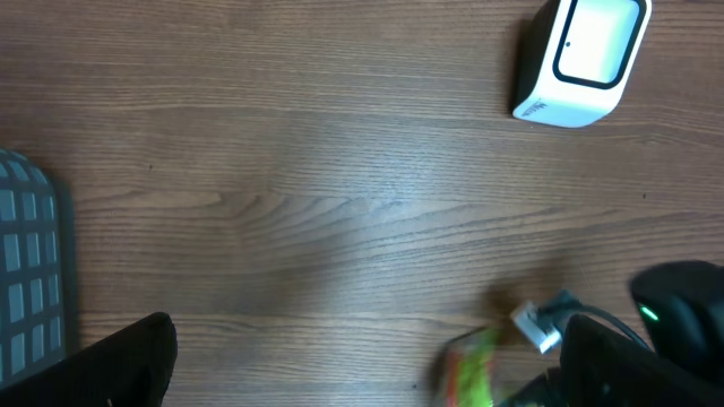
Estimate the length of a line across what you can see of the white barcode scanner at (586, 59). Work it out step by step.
True size: about 10.7 cm
Endpoints: (521, 47), (630, 68)
Size in pixels = sqrt((630 - 521)^2 + (68 - 47)^2) = 111 px
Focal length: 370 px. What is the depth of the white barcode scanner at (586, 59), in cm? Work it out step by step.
Depth = focal length * true size / size in pixels = 370 * 10.7 / 111 = 35.7 cm
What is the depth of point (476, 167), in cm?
40.5
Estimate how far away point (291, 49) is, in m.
0.386
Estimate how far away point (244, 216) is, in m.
0.376
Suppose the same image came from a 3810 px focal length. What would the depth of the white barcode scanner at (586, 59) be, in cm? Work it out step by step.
Depth = focal length * true size / size in pixels = 3810 * 10.7 / 111 = 367.3 cm
